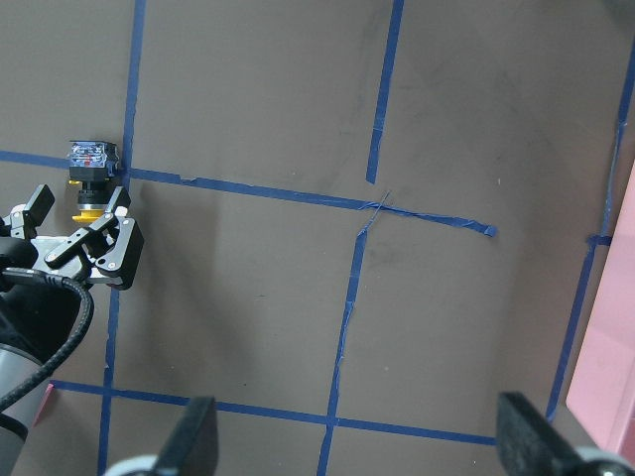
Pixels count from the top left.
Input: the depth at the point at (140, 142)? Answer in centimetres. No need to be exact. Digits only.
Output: 45
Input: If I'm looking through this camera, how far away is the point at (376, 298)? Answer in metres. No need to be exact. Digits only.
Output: 0.48
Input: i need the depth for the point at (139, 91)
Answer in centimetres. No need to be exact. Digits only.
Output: 44
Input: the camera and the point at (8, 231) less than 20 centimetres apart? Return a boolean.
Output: false
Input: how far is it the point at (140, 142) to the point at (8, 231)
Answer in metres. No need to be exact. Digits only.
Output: 0.14
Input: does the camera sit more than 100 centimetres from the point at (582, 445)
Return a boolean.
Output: false
